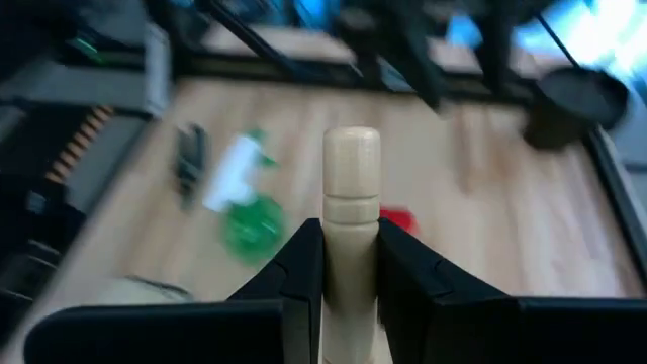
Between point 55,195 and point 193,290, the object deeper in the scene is point 55,195.
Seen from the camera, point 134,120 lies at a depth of 23 inches.
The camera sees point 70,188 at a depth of 20 inches.
